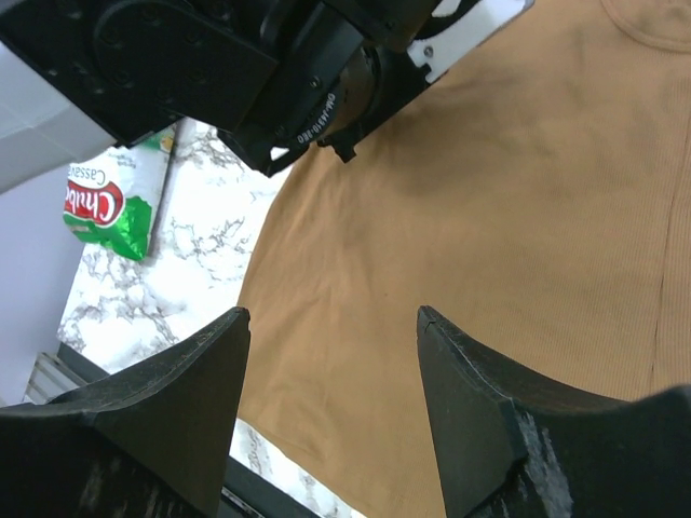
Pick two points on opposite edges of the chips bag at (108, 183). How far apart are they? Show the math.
True size ≈ 12.3 cm
Opposite edges: (68, 175), (161, 195)
Size in pixels = √((161 − 68)² + (195 − 175)²) = 95 px
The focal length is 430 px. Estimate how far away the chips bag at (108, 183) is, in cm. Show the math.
Depth = focal length × true size / size in pixels = 430 × 12.3 / 95 = 55.7 cm
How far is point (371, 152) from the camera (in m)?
0.367
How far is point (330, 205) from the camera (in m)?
0.379
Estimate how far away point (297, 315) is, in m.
0.375
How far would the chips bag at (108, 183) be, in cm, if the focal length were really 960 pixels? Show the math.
Depth = focal length × true size / size in pixels = 960 × 12.3 / 95 = 124.3 cm
